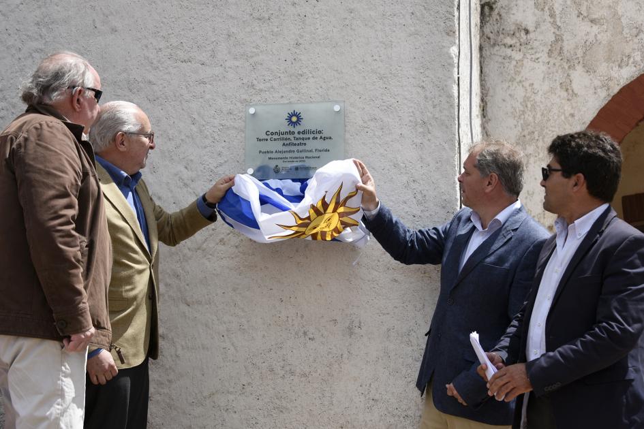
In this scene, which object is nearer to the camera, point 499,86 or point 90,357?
point 90,357

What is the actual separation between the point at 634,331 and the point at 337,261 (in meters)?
1.68

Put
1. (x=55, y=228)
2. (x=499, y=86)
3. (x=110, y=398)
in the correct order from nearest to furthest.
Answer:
(x=55, y=228) → (x=110, y=398) → (x=499, y=86)

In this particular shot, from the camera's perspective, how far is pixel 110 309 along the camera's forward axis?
10.6 feet

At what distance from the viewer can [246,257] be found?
4.00 meters

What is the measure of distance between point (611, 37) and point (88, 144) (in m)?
3.63

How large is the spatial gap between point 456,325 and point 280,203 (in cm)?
108

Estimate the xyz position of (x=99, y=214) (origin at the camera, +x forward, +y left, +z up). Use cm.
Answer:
(291, 89, 0)

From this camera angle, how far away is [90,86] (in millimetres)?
3021

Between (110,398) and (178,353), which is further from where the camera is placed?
(178,353)

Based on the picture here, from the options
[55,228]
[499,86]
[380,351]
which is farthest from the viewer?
[499,86]

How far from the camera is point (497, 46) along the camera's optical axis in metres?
4.91

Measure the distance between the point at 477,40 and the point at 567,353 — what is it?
2667 mm

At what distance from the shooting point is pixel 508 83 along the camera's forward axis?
489 centimetres

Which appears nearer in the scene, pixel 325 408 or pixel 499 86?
pixel 325 408

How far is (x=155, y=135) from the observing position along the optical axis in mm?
4176

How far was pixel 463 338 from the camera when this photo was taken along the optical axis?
3252 mm

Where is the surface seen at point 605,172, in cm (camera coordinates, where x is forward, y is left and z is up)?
(286, -111, 16)

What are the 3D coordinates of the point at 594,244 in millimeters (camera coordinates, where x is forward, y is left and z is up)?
(2760, -1030, -115)

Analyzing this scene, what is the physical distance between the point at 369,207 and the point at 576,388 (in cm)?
136

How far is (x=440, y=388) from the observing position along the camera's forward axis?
10.7ft

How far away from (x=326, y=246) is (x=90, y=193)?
4.72ft

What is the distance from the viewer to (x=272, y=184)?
12.7 ft
